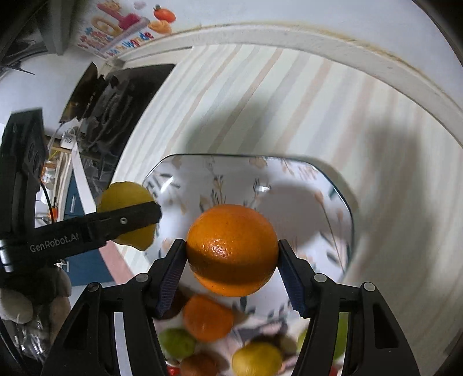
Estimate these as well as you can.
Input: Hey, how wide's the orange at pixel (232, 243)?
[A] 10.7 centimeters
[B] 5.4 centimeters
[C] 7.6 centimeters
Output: [B]
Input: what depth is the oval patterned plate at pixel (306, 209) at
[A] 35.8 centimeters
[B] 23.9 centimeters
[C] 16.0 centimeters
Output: [C]
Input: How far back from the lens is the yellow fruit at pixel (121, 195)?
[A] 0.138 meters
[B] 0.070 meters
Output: [A]
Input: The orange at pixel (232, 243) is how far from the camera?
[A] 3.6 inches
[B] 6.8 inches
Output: [A]
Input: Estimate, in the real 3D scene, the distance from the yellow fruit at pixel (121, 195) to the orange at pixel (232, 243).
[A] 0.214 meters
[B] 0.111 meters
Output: [B]
